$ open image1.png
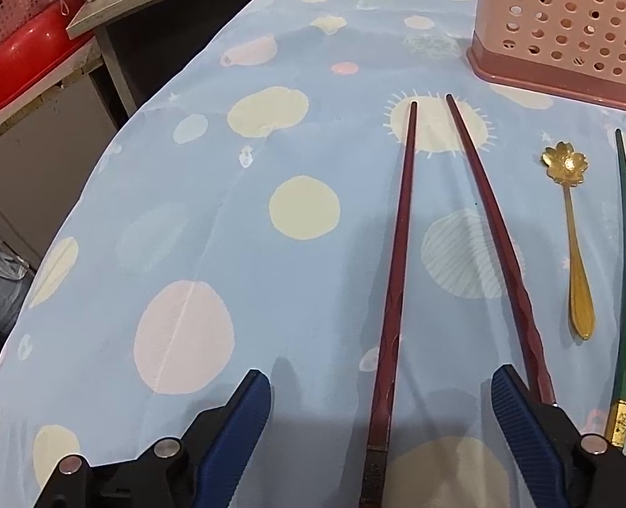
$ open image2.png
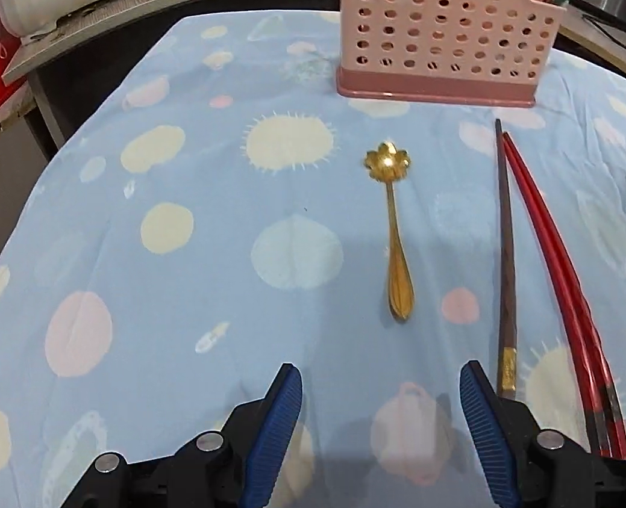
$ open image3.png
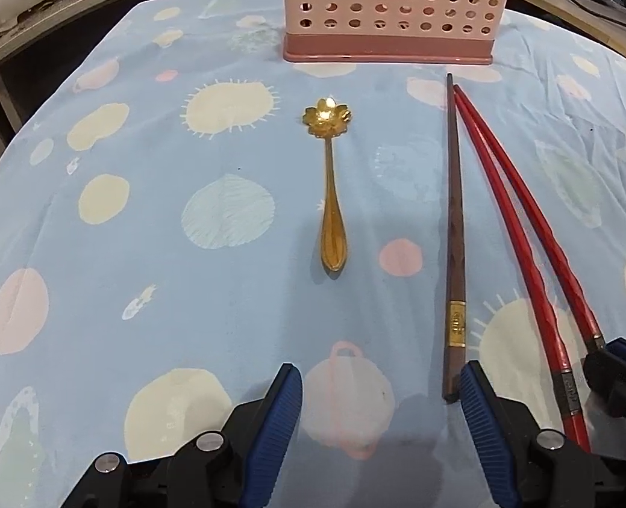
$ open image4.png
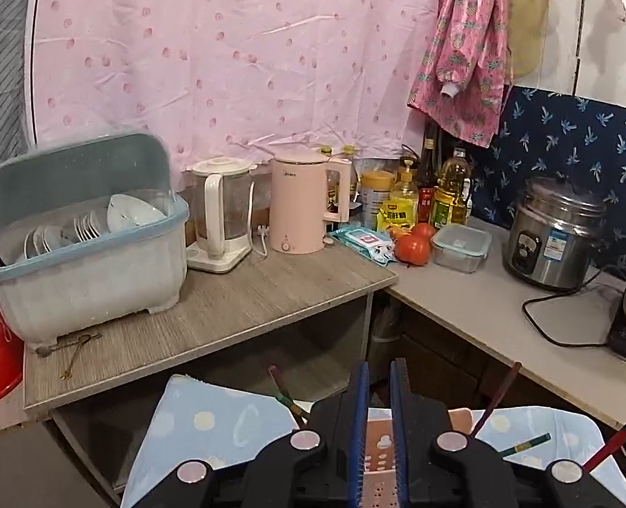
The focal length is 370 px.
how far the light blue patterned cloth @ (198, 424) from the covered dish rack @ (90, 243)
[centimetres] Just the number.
31.9

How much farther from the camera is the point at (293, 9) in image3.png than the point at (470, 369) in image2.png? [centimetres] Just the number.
13.4

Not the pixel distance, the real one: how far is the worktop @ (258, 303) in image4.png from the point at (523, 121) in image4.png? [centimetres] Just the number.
98.2

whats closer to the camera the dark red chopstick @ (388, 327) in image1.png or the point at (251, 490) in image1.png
point at (251, 490) in image1.png

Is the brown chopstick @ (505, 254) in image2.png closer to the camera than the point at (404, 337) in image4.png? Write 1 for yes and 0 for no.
1

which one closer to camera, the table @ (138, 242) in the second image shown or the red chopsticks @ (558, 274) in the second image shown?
red chopsticks

